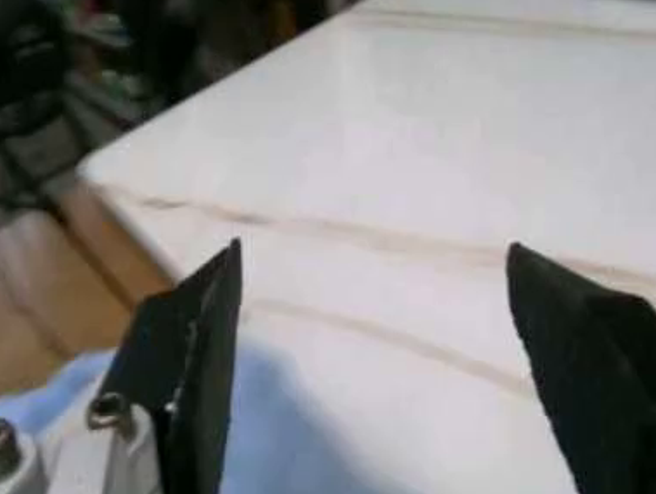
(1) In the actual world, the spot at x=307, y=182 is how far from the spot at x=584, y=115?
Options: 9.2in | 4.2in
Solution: 9.2in
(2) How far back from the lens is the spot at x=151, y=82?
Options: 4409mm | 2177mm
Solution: 2177mm
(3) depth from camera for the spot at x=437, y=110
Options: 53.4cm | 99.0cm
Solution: 53.4cm
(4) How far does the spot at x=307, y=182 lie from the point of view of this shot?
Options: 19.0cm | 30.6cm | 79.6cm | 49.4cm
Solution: 49.4cm
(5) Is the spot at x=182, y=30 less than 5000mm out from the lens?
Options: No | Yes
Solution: Yes
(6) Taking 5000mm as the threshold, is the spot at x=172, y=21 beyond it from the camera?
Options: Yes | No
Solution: No
